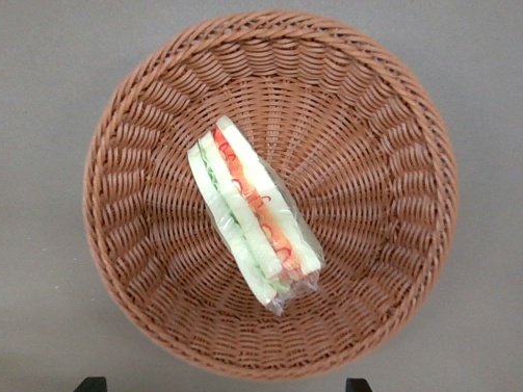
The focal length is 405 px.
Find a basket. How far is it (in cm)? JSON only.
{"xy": [371, 157], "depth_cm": 34.1}
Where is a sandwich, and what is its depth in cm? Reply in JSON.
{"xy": [253, 213], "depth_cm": 27.1}
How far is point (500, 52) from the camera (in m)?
0.33
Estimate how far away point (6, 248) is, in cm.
38.2
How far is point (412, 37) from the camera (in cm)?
32.7
